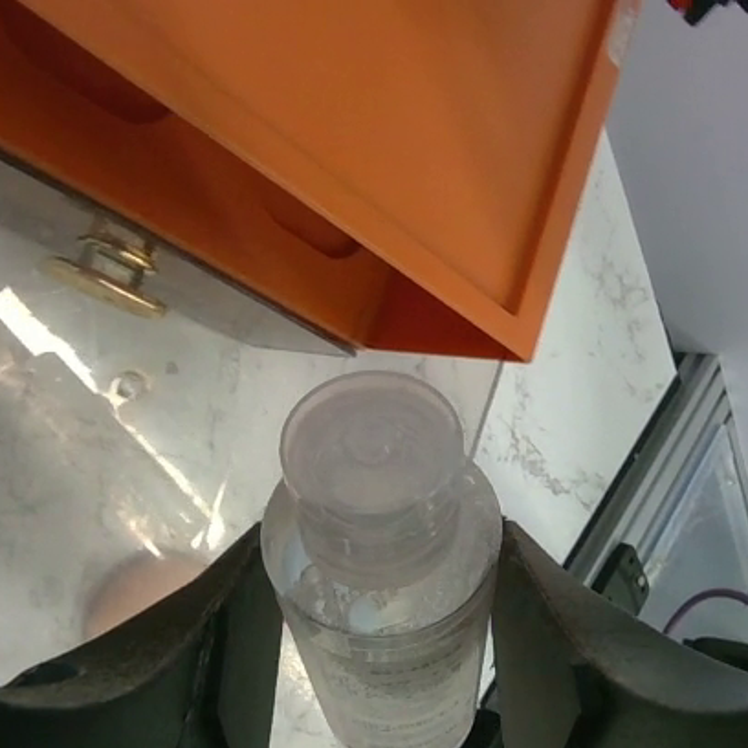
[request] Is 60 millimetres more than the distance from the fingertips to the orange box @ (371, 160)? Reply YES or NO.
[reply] NO
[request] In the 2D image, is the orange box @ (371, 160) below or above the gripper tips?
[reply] above
